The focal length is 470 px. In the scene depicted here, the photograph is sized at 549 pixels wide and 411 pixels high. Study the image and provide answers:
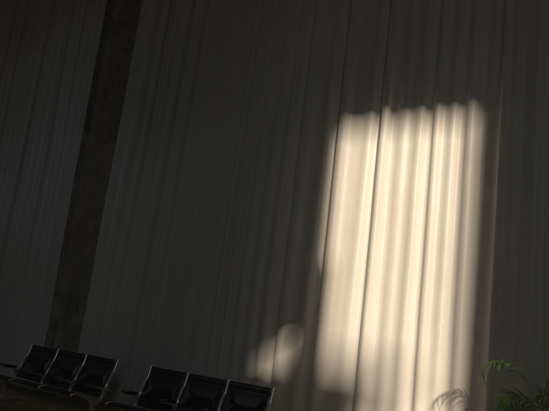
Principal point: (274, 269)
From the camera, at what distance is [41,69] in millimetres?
9666

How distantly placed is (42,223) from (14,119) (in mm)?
2708

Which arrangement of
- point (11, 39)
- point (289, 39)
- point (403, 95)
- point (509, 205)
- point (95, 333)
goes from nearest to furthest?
point (509, 205), point (403, 95), point (289, 39), point (95, 333), point (11, 39)

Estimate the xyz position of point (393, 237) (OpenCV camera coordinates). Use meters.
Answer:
(1.45, -0.39, 5.73)

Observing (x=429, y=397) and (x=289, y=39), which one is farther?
(x=289, y=39)

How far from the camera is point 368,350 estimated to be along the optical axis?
558cm

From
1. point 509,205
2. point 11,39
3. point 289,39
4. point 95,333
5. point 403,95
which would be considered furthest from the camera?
point 11,39

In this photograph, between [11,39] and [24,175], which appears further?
[11,39]

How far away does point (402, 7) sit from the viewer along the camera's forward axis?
20.5 feet

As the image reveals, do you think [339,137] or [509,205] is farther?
[339,137]

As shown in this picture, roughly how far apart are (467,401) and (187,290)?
402cm

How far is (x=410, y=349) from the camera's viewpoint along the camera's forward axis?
17.9ft

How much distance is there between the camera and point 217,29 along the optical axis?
25.0ft

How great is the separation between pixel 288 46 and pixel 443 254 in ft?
12.6

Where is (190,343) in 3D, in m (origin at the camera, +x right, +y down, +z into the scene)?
(-1.22, 1.08, 6.83)

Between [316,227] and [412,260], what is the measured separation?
132 centimetres

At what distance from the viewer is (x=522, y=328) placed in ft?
16.1

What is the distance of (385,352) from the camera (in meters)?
5.51

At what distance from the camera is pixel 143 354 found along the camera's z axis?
7.16 metres

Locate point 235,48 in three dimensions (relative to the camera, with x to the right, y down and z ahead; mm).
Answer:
(-619, -3464, 7401)

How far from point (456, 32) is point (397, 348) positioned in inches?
156

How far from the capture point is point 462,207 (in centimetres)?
540

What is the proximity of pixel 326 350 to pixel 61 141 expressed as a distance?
6.58 m
